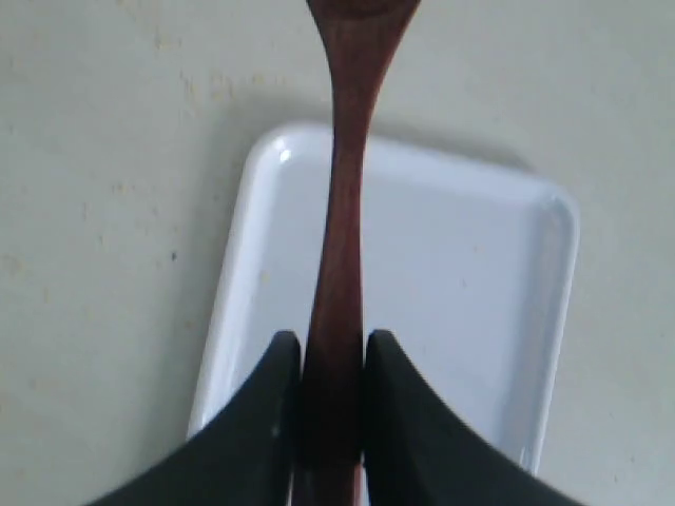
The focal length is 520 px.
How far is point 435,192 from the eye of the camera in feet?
0.954

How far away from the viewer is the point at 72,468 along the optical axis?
0.248m

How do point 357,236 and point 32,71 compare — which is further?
point 32,71

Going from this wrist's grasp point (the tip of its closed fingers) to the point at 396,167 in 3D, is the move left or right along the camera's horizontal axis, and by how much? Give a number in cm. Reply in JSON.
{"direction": "right", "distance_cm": 3.3}

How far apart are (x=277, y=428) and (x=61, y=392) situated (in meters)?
0.213

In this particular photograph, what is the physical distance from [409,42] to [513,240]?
0.417 ft

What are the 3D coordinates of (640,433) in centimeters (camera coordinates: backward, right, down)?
(-32.7, 19.0, 12.6)

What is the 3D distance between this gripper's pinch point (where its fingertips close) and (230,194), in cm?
16.3

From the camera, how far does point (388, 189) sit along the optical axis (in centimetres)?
28.4

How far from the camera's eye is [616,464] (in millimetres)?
323

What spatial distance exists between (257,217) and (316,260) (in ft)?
0.126

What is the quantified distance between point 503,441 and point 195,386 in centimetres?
17.8

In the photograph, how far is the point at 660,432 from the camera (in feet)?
1.085

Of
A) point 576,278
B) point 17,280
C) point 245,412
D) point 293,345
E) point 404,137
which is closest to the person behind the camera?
point 245,412

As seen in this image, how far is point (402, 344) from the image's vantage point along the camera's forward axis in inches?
11.29

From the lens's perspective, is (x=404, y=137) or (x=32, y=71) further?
(x=404, y=137)

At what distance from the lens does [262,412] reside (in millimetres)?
81

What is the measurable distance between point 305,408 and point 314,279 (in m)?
0.176

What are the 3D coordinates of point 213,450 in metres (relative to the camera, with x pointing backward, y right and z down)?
(-0.071, -0.016, 0.030)

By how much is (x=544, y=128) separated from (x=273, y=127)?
6.33 inches

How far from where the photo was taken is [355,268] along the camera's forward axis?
0.105 metres

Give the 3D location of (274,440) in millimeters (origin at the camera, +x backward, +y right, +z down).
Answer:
(-74, -9, 30)

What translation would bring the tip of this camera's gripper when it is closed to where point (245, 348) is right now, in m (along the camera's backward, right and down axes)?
(-0.145, -0.046, 0.028)

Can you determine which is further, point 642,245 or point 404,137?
point 642,245

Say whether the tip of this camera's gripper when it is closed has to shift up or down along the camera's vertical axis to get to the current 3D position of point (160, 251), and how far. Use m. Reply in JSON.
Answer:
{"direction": "up", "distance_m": 0.022}

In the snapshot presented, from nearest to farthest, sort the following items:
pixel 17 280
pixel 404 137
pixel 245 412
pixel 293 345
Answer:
pixel 245 412 < pixel 293 345 < pixel 17 280 < pixel 404 137

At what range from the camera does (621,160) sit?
32.2cm
